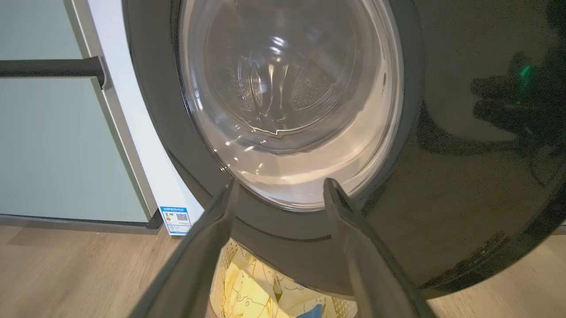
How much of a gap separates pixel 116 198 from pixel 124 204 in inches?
0.98

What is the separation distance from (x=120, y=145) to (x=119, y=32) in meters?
0.22

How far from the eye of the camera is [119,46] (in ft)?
1.08

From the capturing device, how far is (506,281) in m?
0.57

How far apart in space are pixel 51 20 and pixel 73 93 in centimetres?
12.0

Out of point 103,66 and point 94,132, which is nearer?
point 103,66

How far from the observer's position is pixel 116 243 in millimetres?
624

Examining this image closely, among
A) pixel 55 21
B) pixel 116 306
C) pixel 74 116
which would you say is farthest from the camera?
pixel 116 306

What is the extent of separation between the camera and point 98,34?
12.52 inches

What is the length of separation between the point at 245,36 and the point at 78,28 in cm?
25.4

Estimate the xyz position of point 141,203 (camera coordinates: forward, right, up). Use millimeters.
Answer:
(536, -352, -123)

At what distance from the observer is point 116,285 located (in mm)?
521

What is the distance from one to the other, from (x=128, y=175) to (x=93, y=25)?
302 millimetres

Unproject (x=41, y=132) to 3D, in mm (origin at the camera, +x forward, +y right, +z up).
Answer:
(411, -485, 45)

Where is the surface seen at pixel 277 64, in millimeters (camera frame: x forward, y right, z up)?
(371, -8, 154)

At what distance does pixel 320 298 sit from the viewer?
42.5 cm

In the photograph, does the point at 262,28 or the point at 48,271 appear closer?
the point at 262,28

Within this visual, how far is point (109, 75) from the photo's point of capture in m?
0.36

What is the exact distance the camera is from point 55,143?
427mm

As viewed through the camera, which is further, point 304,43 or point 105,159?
point 105,159

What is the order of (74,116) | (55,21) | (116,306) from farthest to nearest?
1. (116,306)
2. (74,116)
3. (55,21)

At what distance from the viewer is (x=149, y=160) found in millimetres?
458

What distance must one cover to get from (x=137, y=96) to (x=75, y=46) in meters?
0.11
